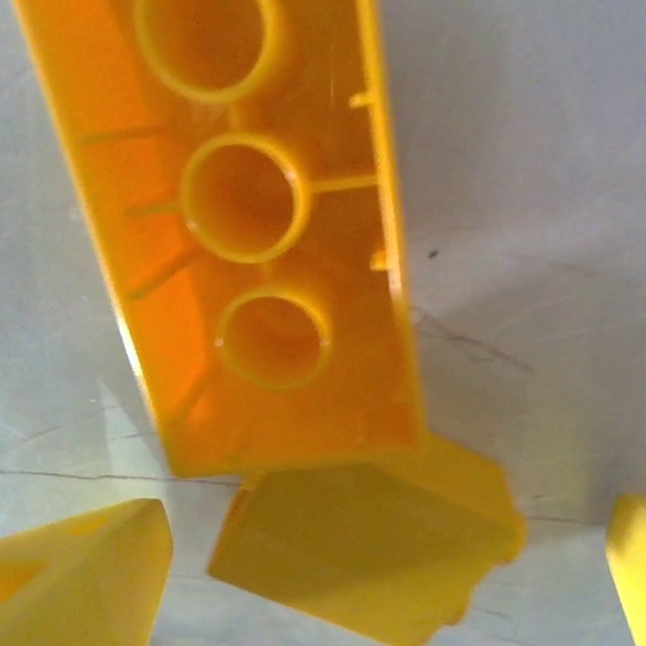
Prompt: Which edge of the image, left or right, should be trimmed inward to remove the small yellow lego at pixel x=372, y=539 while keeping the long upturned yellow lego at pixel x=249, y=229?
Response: Right

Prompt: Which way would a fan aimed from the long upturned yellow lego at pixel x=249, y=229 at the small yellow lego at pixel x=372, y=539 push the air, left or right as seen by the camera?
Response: Right

